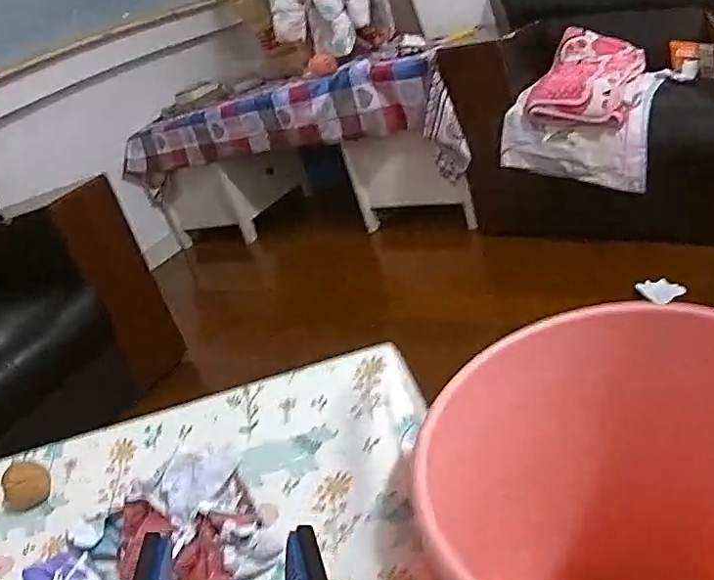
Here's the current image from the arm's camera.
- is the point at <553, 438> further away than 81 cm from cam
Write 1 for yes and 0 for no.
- 0
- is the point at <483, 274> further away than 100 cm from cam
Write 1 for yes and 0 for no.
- 1
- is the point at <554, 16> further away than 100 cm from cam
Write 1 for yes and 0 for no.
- 1
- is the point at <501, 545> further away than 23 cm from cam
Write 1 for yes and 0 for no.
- 1
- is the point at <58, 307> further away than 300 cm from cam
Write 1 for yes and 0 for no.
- 0
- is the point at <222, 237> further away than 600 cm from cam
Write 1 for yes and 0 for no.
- 0
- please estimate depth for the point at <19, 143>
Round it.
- 181 cm.
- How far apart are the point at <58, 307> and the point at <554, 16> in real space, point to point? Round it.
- 166 cm.
